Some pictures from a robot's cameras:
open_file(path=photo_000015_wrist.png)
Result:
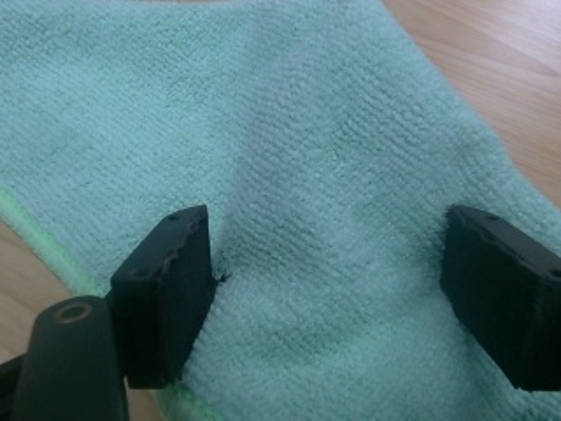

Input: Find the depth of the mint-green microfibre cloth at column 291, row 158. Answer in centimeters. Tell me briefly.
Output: 9.9cm, roughly.
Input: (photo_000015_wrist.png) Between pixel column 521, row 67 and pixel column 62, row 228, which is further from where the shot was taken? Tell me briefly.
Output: That would be pixel column 521, row 67.
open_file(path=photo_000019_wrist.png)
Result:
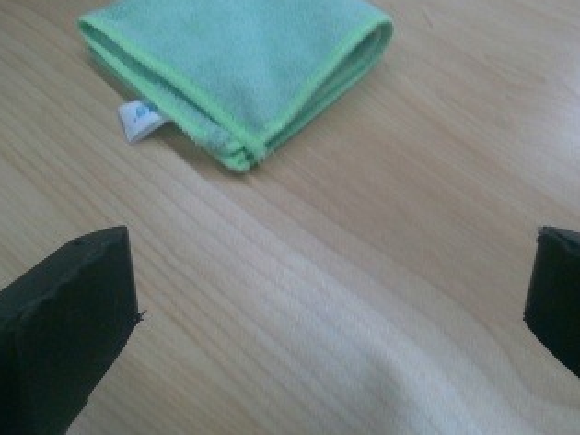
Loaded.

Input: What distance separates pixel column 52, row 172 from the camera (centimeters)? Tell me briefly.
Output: Its depth is about 18.9cm.
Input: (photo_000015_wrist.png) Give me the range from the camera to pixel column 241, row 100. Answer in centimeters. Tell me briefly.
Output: 11.4cm from the camera.
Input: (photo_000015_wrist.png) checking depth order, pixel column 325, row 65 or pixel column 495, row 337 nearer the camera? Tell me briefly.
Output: Pixel column 495, row 337 sits closer.
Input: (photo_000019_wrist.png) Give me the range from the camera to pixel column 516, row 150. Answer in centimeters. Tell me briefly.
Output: Roughly 20.2cm from the viewpoint.
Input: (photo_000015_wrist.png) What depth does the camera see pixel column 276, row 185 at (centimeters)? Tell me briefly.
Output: Roughly 9.7cm from the viewpoint.
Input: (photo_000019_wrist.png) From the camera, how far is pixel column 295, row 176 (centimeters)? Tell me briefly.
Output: Depth: 19.1cm.
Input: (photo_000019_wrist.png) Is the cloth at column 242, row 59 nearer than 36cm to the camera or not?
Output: Yes
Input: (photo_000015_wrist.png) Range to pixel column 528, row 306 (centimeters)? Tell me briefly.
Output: About 6.5cm from the camera.
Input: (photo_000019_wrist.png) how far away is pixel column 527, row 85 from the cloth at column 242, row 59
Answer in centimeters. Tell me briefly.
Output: 16.1cm or so.
